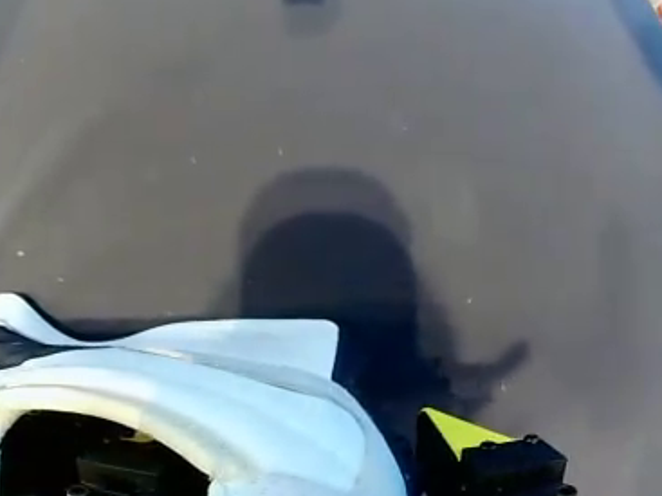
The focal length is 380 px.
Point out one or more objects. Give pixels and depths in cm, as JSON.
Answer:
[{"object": "sneaker", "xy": [112, 370], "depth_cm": 6.4}]

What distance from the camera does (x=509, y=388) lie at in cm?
14.3

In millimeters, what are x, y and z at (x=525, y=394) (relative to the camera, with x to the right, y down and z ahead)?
(86, 63, 143)

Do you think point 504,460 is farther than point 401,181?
No

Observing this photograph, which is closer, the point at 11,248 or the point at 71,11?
the point at 11,248

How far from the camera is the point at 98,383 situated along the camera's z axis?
6.0 cm

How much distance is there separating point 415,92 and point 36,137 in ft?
0.64

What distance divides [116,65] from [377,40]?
13.3 centimetres

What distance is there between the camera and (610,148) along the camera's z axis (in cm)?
16.0

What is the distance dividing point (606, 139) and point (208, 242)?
0.21m

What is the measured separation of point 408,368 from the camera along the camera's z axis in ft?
0.47

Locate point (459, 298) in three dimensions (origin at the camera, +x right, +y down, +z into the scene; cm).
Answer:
(5.2, 2.0, 14.7)

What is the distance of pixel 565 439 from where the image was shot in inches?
5.50

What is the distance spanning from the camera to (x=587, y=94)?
0.16 m

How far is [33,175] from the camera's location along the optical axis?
151 mm

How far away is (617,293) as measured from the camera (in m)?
0.15

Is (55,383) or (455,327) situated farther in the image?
(455,327)

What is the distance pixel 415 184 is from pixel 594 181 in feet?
0.32
